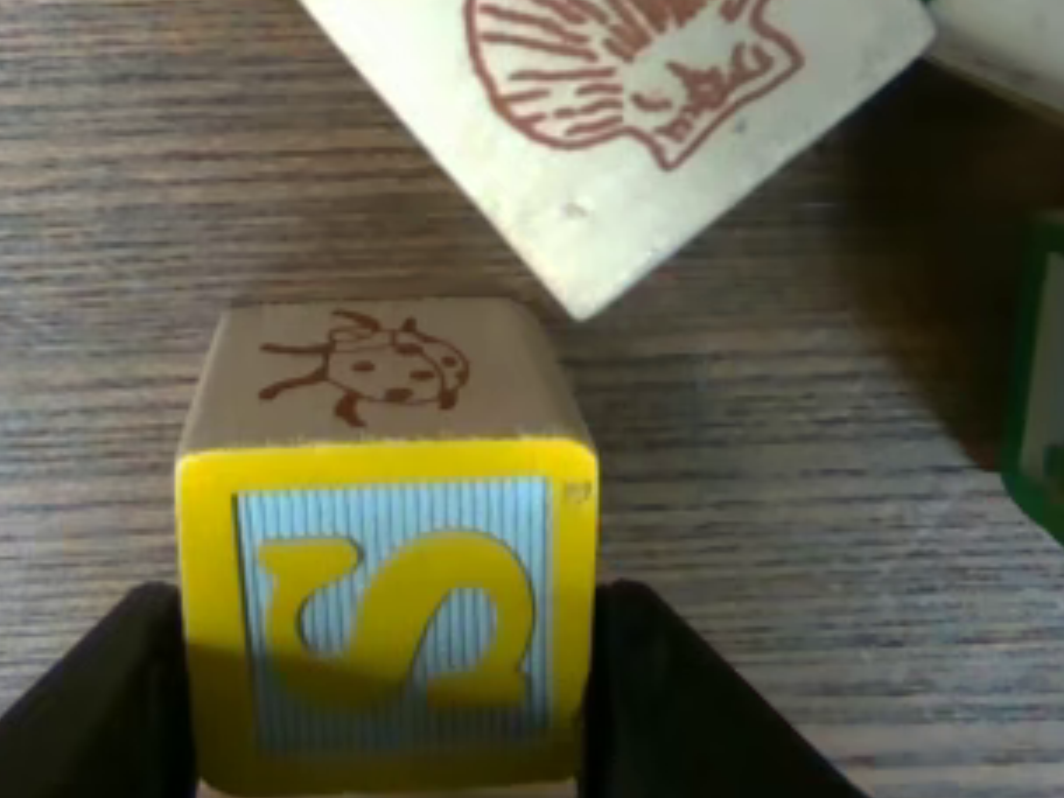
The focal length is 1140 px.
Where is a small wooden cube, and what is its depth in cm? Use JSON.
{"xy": [386, 477], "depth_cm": 8.2}
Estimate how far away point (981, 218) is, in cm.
10.7
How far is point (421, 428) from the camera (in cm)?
8.3
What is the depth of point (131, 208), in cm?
10.4
